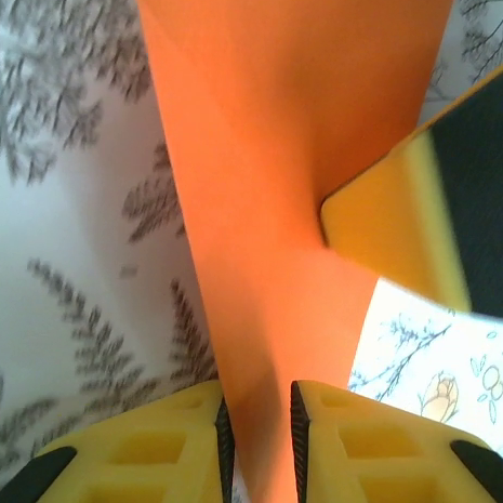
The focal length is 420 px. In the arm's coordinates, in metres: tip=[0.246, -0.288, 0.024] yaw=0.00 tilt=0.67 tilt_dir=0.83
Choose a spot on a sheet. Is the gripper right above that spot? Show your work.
Sheet: at (263, 200)
Where the gripper would land: (249, 389)
Error right in the image ≈ 0.004 m
Error up in the image ≈ 0.045 m
Image right, in the arm's axes = (cos(yaw), sin(yaw)) = (cos(0.00), sin(0.00)) = (1.000, 0.000)
Image up, in the arm's axes = (-sin(yaw), cos(yaw)) = (0.000, 1.000)
Move = error right × image right + error up × image up = 0.004 × (1.000, 0.000) + 0.045 × (0.000, 1.000) = (0.004, 0.045) m
Goal = tip + move = (0.246, -0.288) + (0.004, 0.045) = (0.250, -0.243) m
Length of the move = √(0.004² + 0.045²) = 0.045 m
Lined up (within 0.02 m)? 0.045 ≥ 0.02, so no
